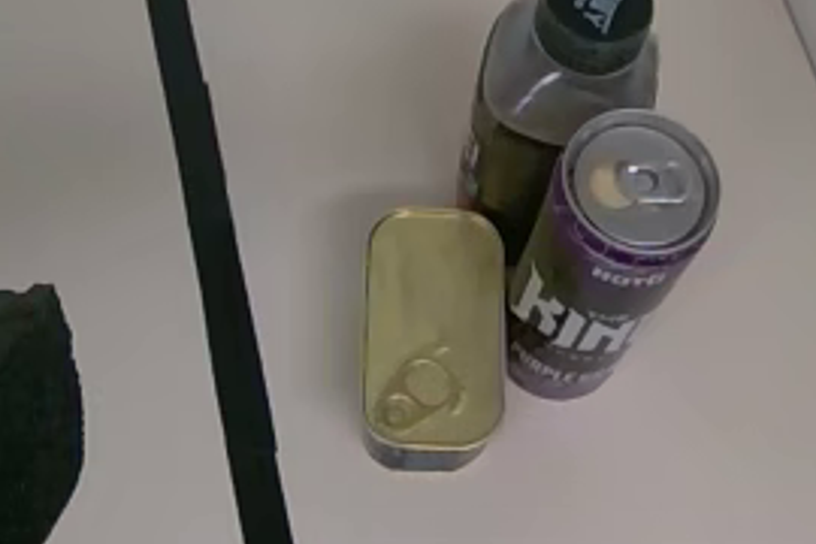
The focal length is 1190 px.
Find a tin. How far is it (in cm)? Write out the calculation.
Location: (433, 333)
Opposite edges: (364, 340), (506, 340)
Apparent size = 506 - 364 = 142 px
True size ~ 5.6 cm
Distance = focal length * true size / apparent size = 1190 * 5.6 / 142 = 46.9 cm
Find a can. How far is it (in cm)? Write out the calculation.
Location: (608, 258)
Opposite edges: (538, 221), (667, 293)
Apparent size = sqrt((667 - 538)**2 + (293 - 221)**2) = 148 px
True size ~ 5.1 cm
Distance = focal length * true size / apparent size = 1190 * 5.1 / 148 = 41.0 cm
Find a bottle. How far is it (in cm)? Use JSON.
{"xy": [551, 92], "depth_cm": 42.7}
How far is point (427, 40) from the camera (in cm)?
58.5
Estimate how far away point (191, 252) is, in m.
0.515
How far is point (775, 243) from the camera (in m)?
0.575
